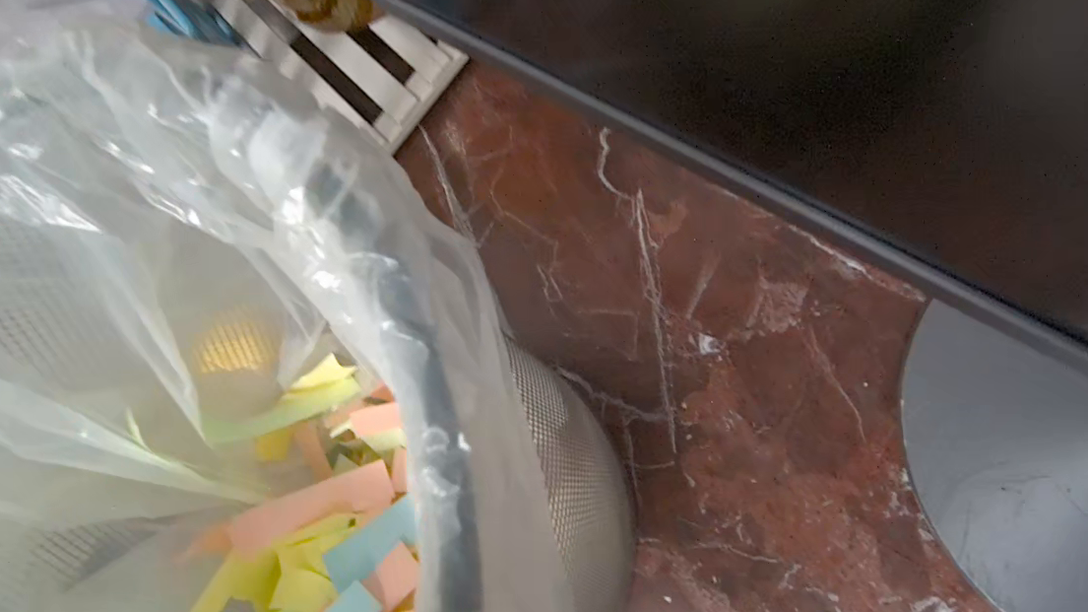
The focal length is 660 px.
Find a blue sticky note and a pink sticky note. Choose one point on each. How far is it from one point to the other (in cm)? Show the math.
Blue sticky note: pixel (354, 559), depth ≈ 31.3 cm
Pink sticky note: pixel (361, 489), depth ≈ 31.6 cm
Gap in the image plane ≈ 3.0 cm
Depth gap = 31.6 − 31.3 = 0.3 cm
Straight-line distance = √(gap in the image plane² + depth gap²) = √(3.0² + 0.3²) = 3.0 cm
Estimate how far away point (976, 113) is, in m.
0.095
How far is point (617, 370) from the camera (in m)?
0.370
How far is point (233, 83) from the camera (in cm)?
13.4
